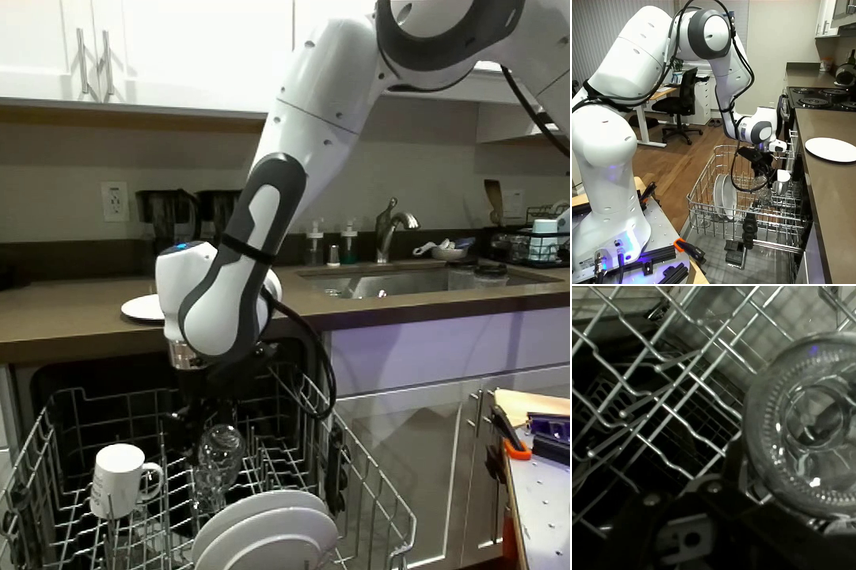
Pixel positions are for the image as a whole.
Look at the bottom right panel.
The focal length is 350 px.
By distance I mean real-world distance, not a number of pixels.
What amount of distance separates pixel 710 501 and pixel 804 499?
0.146ft

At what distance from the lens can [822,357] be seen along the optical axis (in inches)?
5.39

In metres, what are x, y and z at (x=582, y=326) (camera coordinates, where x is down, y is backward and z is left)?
(-0.147, -0.548, 0.185)

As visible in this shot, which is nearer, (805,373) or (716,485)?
(716,485)

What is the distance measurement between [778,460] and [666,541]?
2.05 inches

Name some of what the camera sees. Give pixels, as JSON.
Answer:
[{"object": "glass jar", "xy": [838, 428]}]

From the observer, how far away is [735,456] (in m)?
0.14

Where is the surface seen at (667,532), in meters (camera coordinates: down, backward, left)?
(0.031, -0.110, 0.013)

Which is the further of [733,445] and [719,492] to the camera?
[733,445]

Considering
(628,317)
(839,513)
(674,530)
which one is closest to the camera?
(674,530)

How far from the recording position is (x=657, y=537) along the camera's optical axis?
0.10 m

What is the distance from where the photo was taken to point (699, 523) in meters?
0.12

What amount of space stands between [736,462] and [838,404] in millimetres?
49

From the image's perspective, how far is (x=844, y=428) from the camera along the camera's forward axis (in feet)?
0.46

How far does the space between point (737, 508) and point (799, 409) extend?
58 millimetres

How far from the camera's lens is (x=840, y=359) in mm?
136

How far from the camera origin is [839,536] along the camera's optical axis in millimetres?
93

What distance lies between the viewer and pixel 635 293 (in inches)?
25.31
